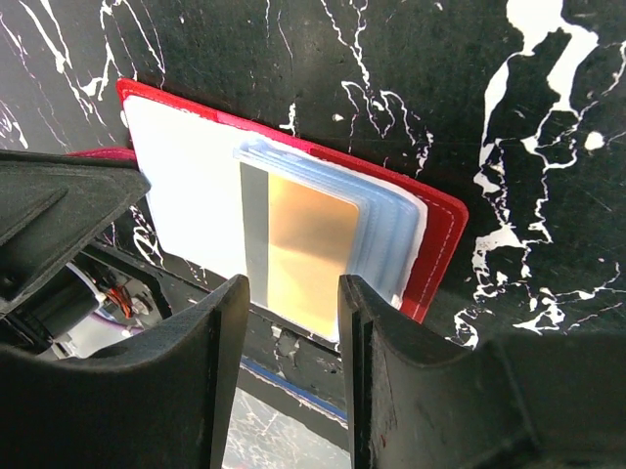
(1) Is the gripper lined up with the credit cards at (391, 230) to within 2 centimetres? Return a boolean.
Solution: false
(2) remaining gripper advance to the orange-gold card at (305, 244)? In centimetres, please.
Solution: 2.0 centimetres
(3) How far in the gripper's pointing direction does the credit cards at (391, 230) lie beyond the fingertips? In centimetres, please.
Solution: 0.6 centimetres
(4) Please report the left/right offset of the orange-gold card at (305, 244) from the gripper. In centimetres, please.
Solution: 0.5 centimetres right
